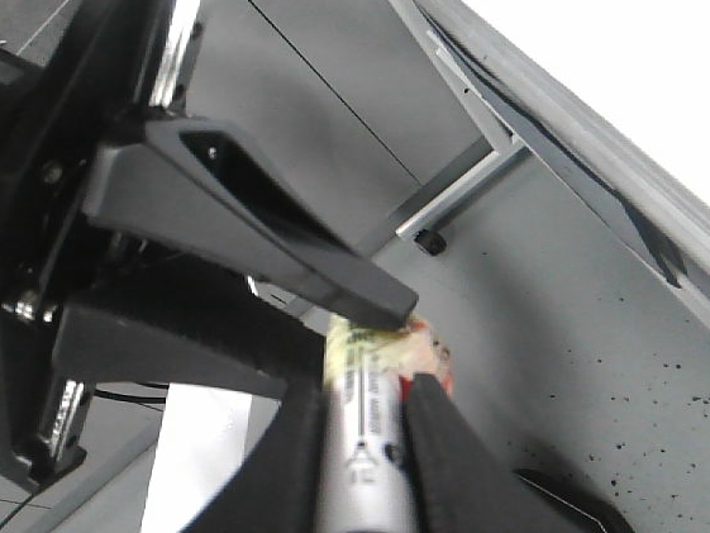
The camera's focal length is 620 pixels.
(1) Say how far point (x=366, y=509) is from point (x=174, y=412). (in cm) A rough figure will do. Answer in JSON.
Solution: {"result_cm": 49}
(2) Compute the depth of point (x=174, y=412) in camera coordinates. (in cm) A rough figure will do. Answer in JSON.
Solution: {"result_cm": 54}
(3) Tell me how far into the scene point (x=392, y=380) sits, measured from the camera. (in cm) A rough figure will do. Answer in JSON.
Solution: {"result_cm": 11}
(4) distance camera point (x=563, y=380)
(in cm) A rough figure will do. Answer in JSON.
Solution: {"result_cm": 109}
(5) What's the distance from my viewpoint to point (x=228, y=519), in cm? A rough figure will do. Answer in JSON.
Solution: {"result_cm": 7}
